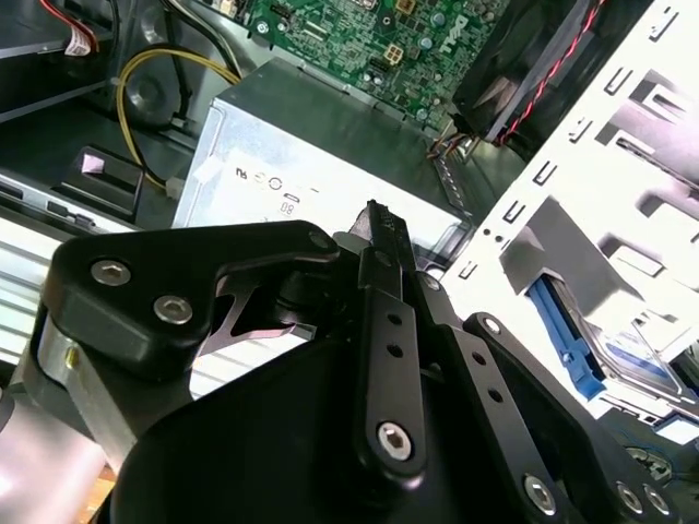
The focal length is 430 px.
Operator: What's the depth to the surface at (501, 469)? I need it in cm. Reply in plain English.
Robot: I'd say 6.8 centimeters.
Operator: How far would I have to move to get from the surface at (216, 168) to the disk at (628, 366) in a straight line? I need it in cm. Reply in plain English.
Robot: My estimate is 30.6 centimeters.
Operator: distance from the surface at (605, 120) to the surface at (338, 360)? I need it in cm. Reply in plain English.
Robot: Just about 16.1 centimeters.
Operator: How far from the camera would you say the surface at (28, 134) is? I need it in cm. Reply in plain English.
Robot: Estimated at 26.3 centimeters.
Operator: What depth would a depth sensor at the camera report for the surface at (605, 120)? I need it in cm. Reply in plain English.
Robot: 17.8 centimeters.
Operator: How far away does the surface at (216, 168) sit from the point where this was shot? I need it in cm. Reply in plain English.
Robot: Maybe 21.1 centimeters.
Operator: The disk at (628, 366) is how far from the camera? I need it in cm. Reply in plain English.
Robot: I'd estimate 30.6 centimeters.
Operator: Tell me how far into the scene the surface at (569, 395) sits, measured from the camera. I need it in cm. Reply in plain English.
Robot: 10.3 centimeters or so.
